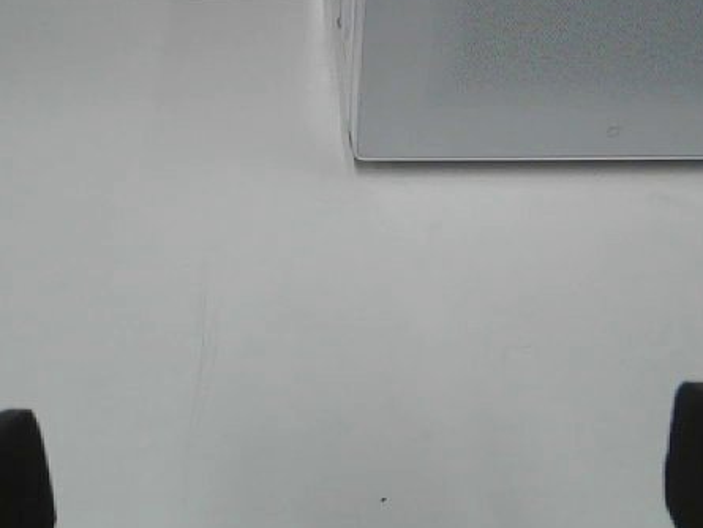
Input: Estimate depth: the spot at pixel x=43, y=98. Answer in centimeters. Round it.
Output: 56 centimeters
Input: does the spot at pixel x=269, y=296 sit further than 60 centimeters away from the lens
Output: no
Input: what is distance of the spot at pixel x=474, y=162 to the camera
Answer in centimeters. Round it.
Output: 52 centimeters
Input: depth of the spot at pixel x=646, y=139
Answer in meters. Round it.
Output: 0.50 meters
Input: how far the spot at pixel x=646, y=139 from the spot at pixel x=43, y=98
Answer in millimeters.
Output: 414 millimeters
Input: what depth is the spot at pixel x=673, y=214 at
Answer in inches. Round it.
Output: 19 inches
